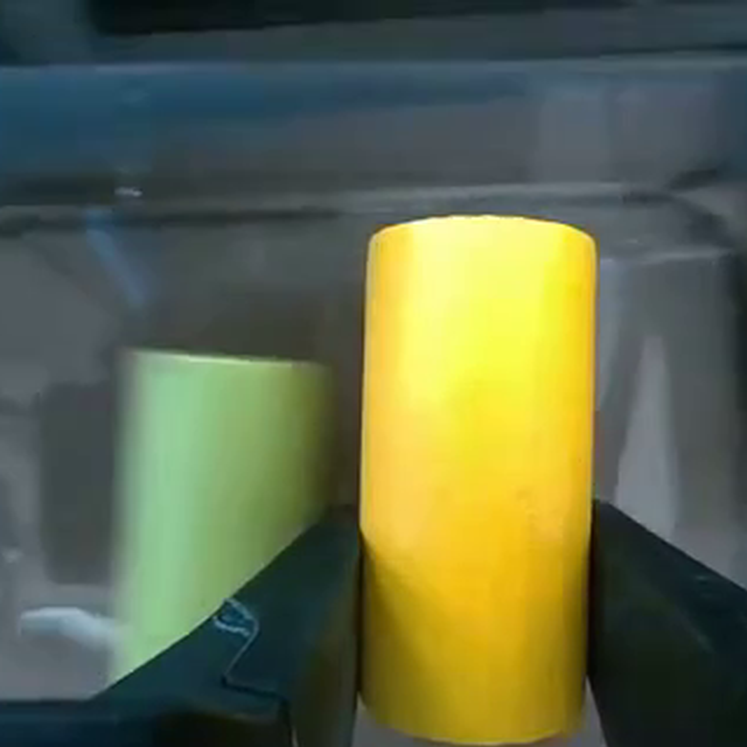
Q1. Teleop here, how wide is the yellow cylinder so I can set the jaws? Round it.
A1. 3 centimeters

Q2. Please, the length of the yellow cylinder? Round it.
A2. 6 centimeters

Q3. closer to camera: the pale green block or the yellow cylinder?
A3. the yellow cylinder

